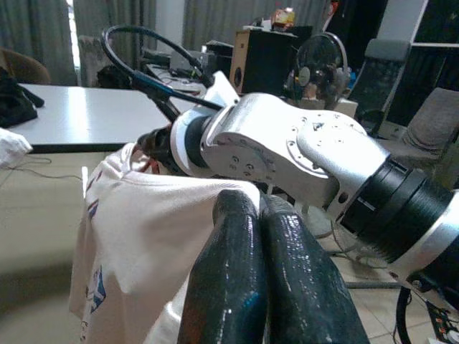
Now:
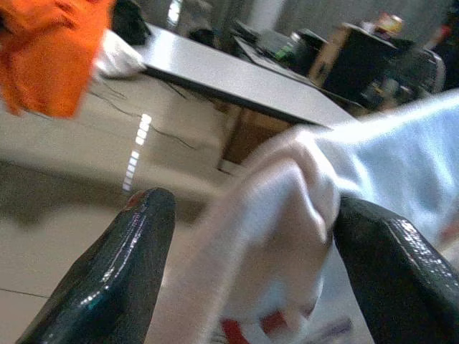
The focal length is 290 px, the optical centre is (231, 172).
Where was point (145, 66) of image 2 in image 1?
[37, 143]
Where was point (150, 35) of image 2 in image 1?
[40, 103]
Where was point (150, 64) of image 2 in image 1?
[42, 139]
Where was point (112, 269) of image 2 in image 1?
on the gripper
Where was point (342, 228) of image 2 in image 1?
on the gripper
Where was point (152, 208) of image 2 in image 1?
on the gripper
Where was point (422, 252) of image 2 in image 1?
on the gripper
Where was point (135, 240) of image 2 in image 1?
on the gripper
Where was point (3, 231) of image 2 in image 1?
out of view
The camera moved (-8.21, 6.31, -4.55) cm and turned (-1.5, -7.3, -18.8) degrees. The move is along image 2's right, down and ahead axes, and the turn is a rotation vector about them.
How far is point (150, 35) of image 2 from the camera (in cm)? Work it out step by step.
Same point in image 1: (40, 103)
Lens distortion: small
Corrected for the turn = (40, 103) rotated by (1.5, 7.3, 18.8) degrees = (118, 51)
Parallax in x = 118 - 150 = -32 px
Pixels from centre = 118 - 231 = -113 px
Depth = (focal length * move right - pixels from centre * move ahead) / parallax = (290 * (-8.21) - (-113) * (-4.55)) / (-32) = (-2380.9 - 514.15) / (-32) = -2895.05 / (-32) = 90.5 cm
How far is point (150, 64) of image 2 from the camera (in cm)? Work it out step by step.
Same point in image 1: (42, 139)
Lens distortion: small
Corrected for the turn = (42, 139) rotated by (1.5, 7.3, 18.8) degrees = (109, 84)
Parallax in x = 109 - 150 = -41 px
Pixels from centre = 109 - 231 = -122 px
Depth = (focal length * move right - pixels from centre * move ahead) / parallax = (290 * (-8.21) - (-122) * (-4.55)) / (-41) = (-2380.9 - 555.1) / (-41) = -2936 / (-41) = 71.6 cm
